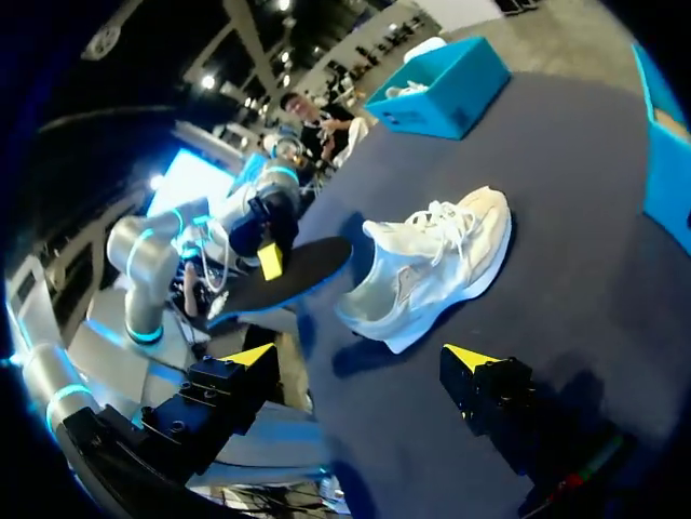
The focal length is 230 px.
**Question:** is the camera less than 20 in away from the surface at (x=434, y=222)
**Answer:** yes

**Question:** Tell me the distance from the viewpoint to the surface at (x=233, y=313). No need to be exact. Tell me briefly.
**Answer:** In this image, the depth of the surface at (x=233, y=313) is roughly 9 in.

**Question:** What is the distance between the camera and the surface at (x=416, y=117)? No need to be exact. Tell me briefly.
**Answer:** The estimated depth of the surface at (x=416, y=117) from the camera is 18 in.

**Question:** Kindly provide the distance between the surface at (x=517, y=133) and the surface at (x=416, y=117). No need to be exact. Tell me briefly.
**Answer:** Straight-line distance, the surface at (x=517, y=133) to the surface at (x=416, y=117): 10 in.

